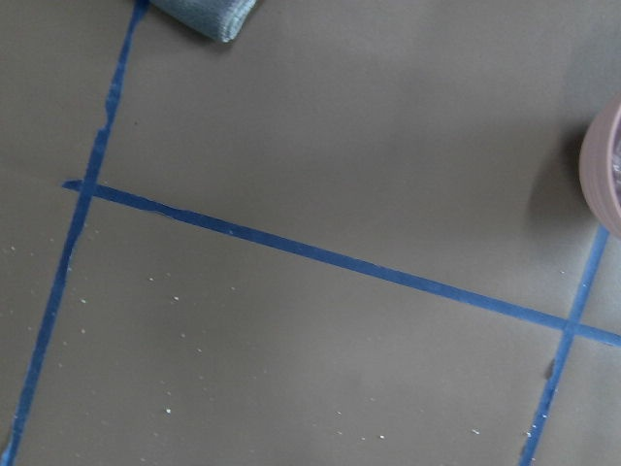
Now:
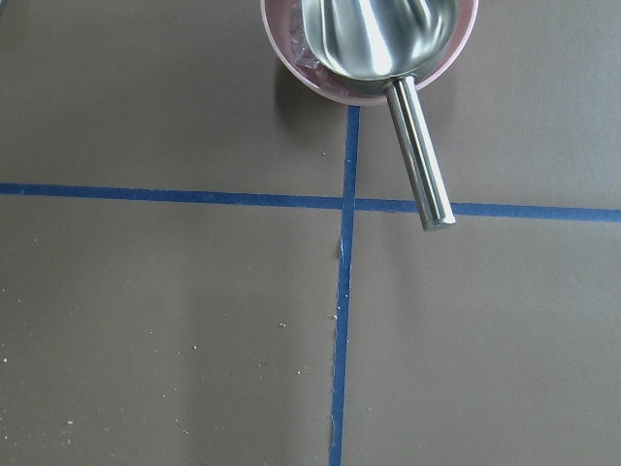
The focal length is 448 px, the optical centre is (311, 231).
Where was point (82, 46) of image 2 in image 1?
[336, 85]
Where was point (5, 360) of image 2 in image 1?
[168, 411]
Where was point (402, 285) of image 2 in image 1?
[597, 416]
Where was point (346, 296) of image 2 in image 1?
[544, 416]
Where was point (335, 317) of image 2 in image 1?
[527, 435]
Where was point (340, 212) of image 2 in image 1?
[560, 333]
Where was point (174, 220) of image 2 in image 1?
[392, 303]
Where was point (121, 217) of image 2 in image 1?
[336, 287]
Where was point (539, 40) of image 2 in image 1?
out of view
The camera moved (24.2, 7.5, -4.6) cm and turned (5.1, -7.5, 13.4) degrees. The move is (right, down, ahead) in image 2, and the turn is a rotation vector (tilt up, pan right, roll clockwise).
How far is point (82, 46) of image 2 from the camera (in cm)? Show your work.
Match in image 1: (336, 85)
Lens distortion: small
With the camera's turn undone = (336, 85) rotated by (-5.1, 7.5, -13.4) degrees = (364, 118)
Parallax in x = 364 − 82 = 282 px
Pixels from centre = 364 − 311 = 53 px
Depth = (focal length × move right − pixels from centre × move ahead) ÷ parallax = (448 × 24.2 − 53 × (-4.6)) ÷ 282 = (10841.6 − (-243.8)) ÷ 282 = 11085.4 ÷ 282 = 39.3 cm
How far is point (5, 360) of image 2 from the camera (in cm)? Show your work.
Match in image 1: (168, 411)
Lens distortion: small
With the camera's turn undone = (168, 411) rotated by (-5.1, 7.5, -13.4) degrees = (276, 476)
Parallax in x = 276 − 5 = 271 px
Pixels from centre = 276 − 311 = -35 px
Depth = (focal length × move right − pixels from centre × move ahead) ÷ parallax = (448 × 24.2 − (-35) × (-4.6)) ÷ 271 = (10841.6 − 161) ÷ 271 = 10680.6 ÷ 271 = 39.4 cm
